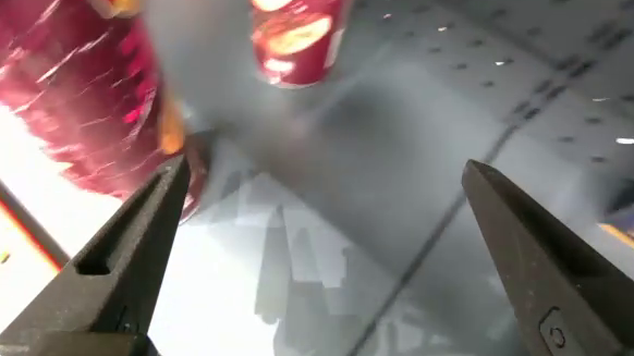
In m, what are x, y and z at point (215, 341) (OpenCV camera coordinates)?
(-0.058, 0.093, 0.200)

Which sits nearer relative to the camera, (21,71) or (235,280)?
(21,71)

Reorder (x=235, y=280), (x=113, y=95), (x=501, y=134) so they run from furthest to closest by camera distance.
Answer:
(x=501, y=134)
(x=235, y=280)
(x=113, y=95)

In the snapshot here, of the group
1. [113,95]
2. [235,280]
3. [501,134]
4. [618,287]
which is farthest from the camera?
[501,134]

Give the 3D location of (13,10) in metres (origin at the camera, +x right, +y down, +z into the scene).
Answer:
(-0.079, -0.044, 0.089)

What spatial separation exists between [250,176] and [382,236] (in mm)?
98

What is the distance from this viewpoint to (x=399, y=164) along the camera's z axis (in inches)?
10.19

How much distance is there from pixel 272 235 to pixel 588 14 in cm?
22.5

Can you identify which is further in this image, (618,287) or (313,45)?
(313,45)

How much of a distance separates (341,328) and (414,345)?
1.71 inches

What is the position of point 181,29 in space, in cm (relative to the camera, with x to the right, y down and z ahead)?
(-11.3, -12.3, 29.0)

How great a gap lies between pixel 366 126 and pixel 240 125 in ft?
0.308

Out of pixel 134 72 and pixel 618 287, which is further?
pixel 134 72

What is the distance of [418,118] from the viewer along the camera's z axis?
27.7 cm

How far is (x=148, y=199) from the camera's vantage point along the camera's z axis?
96mm

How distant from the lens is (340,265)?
22.5 cm

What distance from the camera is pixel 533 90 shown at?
257 mm

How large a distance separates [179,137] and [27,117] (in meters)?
0.066

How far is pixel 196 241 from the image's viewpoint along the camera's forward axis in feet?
0.729

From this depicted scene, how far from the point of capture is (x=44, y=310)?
63 mm

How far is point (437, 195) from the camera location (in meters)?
0.251

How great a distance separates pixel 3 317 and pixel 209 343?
120 mm

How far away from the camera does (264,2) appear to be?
0.217 metres
